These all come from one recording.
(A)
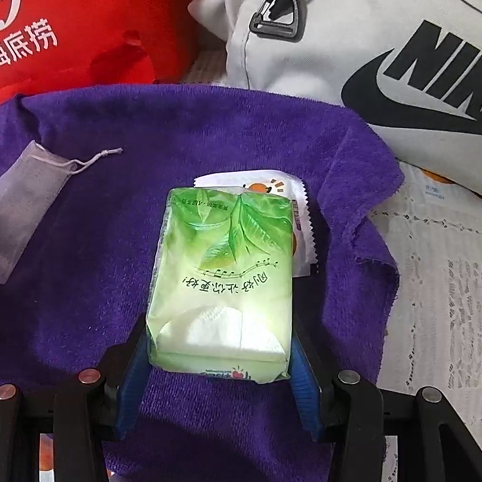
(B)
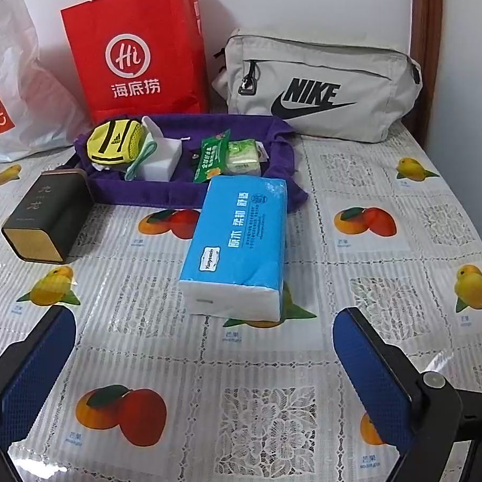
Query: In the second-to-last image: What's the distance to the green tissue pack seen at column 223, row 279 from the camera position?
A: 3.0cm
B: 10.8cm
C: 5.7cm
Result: B
